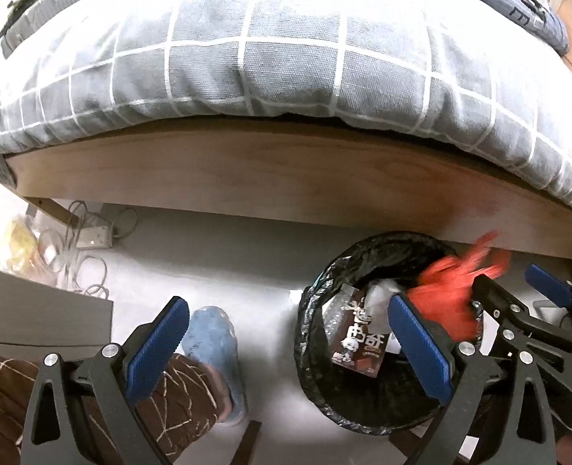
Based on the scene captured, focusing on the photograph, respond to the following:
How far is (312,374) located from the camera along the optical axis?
10.09 inches

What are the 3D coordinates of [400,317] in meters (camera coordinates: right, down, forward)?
(0.052, 0.039, 0.100)

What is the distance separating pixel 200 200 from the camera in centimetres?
29.4

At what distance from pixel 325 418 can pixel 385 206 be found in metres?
0.49

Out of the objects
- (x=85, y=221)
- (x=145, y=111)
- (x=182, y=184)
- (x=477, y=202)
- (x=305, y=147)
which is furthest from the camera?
(x=85, y=221)

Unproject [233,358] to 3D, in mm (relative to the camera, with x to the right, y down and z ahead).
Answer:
(-109, 258, 455)

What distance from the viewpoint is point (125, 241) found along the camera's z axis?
57.9cm

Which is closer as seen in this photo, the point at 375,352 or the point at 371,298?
the point at 375,352

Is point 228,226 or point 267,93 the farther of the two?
point 228,226

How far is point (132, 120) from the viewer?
0.14m

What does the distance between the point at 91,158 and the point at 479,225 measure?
1.579 ft

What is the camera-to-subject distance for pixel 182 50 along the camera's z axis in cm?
10.1

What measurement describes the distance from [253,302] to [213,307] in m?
0.09

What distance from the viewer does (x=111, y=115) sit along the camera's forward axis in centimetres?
12.9

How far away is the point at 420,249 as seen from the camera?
1.019ft

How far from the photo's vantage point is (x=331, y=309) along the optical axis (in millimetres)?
463

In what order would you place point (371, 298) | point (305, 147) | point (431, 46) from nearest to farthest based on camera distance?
point (431, 46)
point (305, 147)
point (371, 298)

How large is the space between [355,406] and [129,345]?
12.84 inches

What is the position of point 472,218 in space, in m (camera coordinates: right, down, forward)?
(0.224, -0.017, 0.236)

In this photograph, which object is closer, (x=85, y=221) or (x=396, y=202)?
(x=396, y=202)

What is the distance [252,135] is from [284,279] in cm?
41.5

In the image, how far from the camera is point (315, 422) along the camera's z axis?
0.44m

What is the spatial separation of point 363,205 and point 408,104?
0.16 metres
